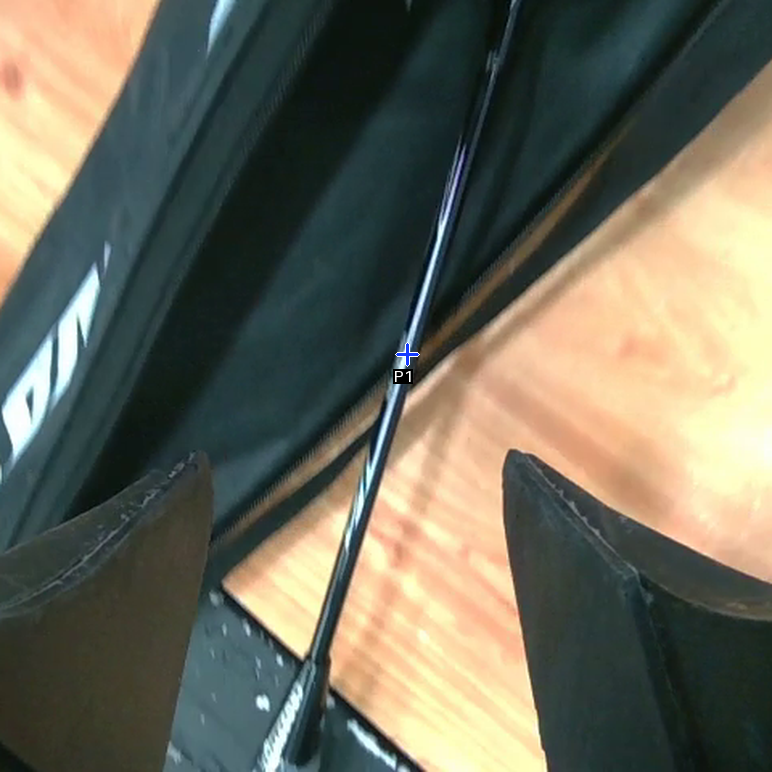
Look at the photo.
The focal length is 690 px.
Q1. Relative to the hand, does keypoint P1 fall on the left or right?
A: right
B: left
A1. A: right

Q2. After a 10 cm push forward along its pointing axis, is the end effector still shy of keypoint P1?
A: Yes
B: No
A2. B: No

